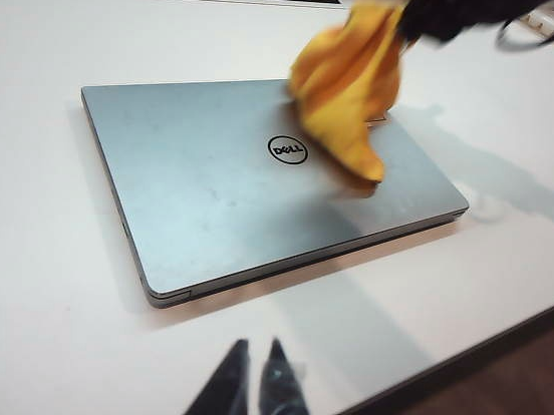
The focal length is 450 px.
Input: How far apart are the fingertips and the silver-grey laptop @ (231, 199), in millimetres? Number only.
Output: 287
Input: Still short of the orange-yellow rag after the jaws advance 490 millimeters straight ahead?
Output: No
Input: Robot self-check: advance 140 millimeters in gripper direction; still short of the dark oval logo?
Output: Yes
Input: Is my end effector aligned on the orange-yellow rag inside 30 millimeters?
Output: No
